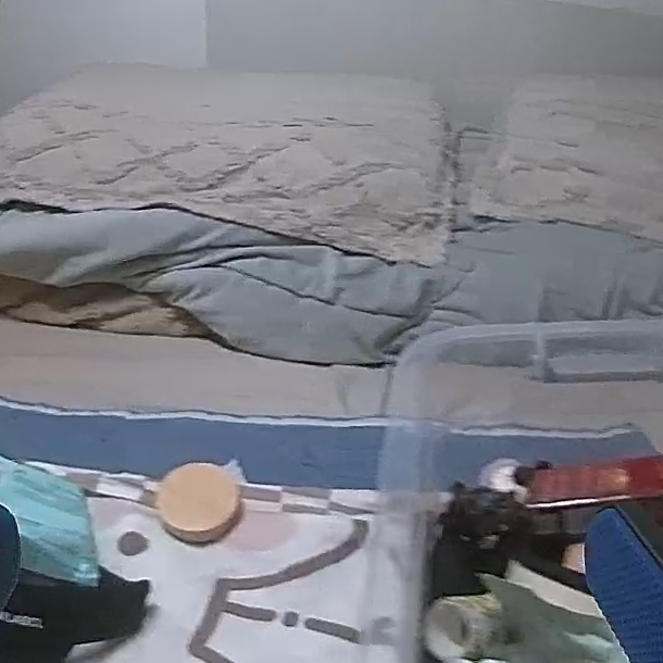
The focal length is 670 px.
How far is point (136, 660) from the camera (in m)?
0.394
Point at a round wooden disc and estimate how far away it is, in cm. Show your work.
Location: (200, 493)
Opposite edges: (155, 503), (240, 503)
Size in the image = 240 - 155 = 85 px
True size ~ 6.8 cm
Distance from the camera = focal length * true size / size in the image = 670 * 6.8 / 85 = 53.6 cm
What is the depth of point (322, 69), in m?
1.128
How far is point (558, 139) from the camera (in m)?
0.813
